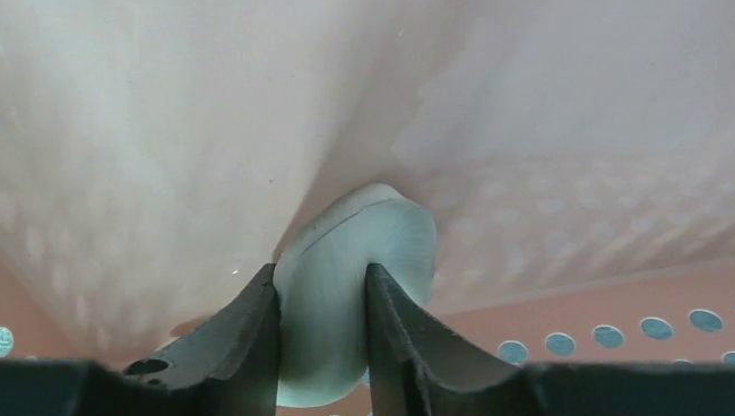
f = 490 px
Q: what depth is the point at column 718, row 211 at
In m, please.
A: 0.157 m
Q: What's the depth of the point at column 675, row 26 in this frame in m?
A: 0.120 m
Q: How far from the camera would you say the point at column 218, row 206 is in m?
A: 0.137 m
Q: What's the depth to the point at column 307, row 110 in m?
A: 0.122 m
